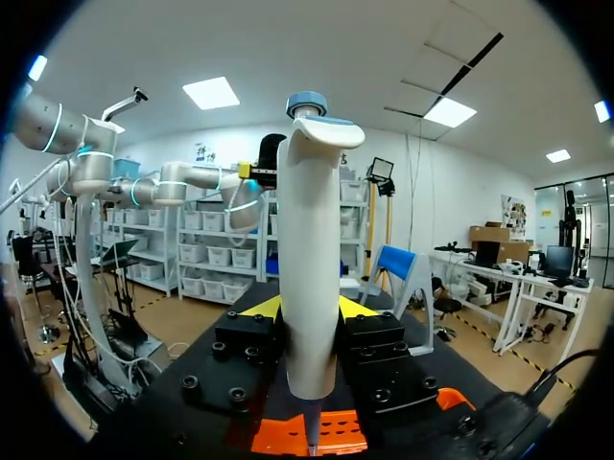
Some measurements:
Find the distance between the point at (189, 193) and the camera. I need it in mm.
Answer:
2239 millimetres
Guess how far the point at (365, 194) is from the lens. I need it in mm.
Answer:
2282 millimetres
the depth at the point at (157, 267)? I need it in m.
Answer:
2.457 metres
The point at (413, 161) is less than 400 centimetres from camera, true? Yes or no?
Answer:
yes
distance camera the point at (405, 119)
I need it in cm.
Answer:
235.8 centimetres
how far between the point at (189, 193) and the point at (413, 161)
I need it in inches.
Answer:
127.9 inches
